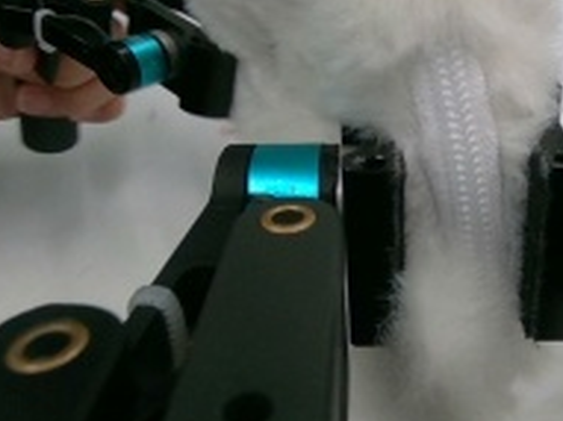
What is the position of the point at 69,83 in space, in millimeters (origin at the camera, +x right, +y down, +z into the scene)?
(-82, -51, 267)

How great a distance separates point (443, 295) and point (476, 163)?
21 millimetres

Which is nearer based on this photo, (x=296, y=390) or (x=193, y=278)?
(x=296, y=390)

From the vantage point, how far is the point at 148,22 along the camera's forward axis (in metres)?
0.21

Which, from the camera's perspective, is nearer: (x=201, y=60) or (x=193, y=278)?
(x=193, y=278)

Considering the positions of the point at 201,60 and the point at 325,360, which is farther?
the point at 201,60

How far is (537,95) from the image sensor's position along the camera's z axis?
3.75 inches

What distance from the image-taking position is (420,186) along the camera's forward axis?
96 millimetres

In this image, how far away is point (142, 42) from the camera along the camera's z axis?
19.8 centimetres

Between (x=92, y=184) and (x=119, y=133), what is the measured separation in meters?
0.04

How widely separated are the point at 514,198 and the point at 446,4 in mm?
32

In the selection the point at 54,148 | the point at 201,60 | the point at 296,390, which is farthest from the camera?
the point at 54,148

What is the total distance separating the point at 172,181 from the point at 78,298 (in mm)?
74

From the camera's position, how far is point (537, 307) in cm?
9.4

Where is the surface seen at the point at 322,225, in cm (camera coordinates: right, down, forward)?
(0.5, 0.2, 7.4)

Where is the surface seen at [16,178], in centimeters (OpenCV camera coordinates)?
(-13.7, -1.8, 36.6)

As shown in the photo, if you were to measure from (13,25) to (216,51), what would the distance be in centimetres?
6.3

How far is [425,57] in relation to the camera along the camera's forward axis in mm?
97

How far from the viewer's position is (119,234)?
309 millimetres

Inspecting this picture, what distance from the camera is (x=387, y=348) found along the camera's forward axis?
0.10 m

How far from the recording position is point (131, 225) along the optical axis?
31.2 cm

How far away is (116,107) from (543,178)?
0.786 ft

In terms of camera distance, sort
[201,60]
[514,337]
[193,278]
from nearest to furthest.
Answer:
[193,278], [514,337], [201,60]
